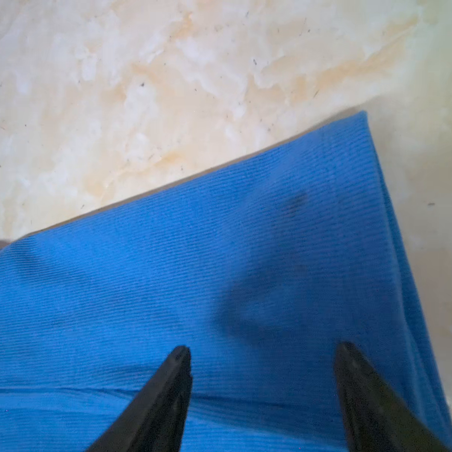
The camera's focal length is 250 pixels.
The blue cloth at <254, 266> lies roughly 1.5 in from the fingertips.
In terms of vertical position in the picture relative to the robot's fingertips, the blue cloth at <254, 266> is further up.
